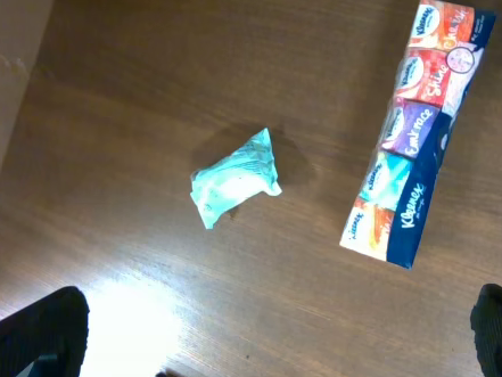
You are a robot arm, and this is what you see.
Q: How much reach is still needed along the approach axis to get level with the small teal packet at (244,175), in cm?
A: ~30.5 centimeters
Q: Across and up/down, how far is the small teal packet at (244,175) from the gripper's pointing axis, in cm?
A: 5.7 centimeters left, 11.2 centimeters down
